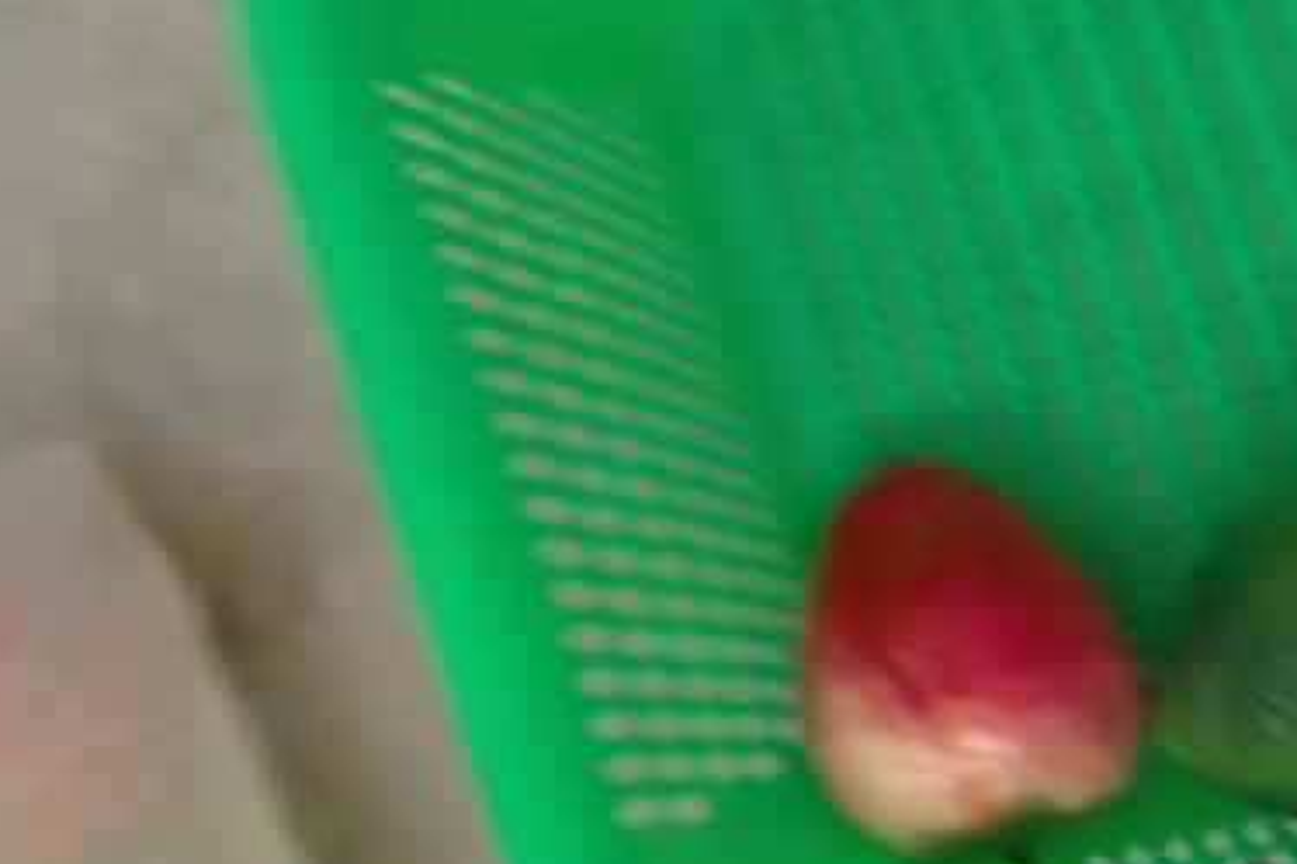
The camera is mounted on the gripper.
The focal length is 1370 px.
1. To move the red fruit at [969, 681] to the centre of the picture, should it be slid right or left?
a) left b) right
a
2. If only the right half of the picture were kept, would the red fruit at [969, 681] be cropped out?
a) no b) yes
a
